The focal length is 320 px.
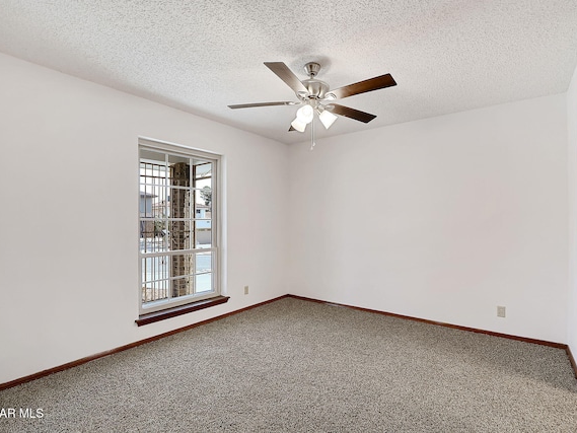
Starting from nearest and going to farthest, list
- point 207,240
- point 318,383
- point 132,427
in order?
point 132,427
point 318,383
point 207,240

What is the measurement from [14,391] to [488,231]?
4398mm

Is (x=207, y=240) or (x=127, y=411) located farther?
(x=207, y=240)

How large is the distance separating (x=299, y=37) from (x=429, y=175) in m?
2.43

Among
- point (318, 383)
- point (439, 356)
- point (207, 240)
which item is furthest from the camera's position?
point (207, 240)

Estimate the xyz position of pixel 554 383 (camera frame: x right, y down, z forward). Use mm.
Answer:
(2012, 1266, 2365)

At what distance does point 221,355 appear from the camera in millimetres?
2975

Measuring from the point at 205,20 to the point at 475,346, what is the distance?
3577 millimetres

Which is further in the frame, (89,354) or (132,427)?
(89,354)

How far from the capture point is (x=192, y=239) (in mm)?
3954

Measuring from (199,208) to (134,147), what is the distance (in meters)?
1.10

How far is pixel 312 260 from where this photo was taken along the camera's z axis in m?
4.90

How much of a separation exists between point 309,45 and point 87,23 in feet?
4.65

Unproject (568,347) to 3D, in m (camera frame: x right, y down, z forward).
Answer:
(2.60, 1.21, 2.89)

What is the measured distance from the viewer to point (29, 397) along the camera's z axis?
2.31 metres

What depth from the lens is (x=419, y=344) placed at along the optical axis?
315 cm

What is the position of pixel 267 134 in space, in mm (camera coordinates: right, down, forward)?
(-301, -1176, 4592)

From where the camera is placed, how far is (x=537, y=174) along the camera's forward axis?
3118 mm

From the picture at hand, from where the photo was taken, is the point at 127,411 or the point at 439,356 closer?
the point at 127,411

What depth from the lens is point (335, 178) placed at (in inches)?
183

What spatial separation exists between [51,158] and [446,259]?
4024 millimetres

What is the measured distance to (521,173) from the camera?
320cm

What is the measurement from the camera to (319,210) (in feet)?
15.8
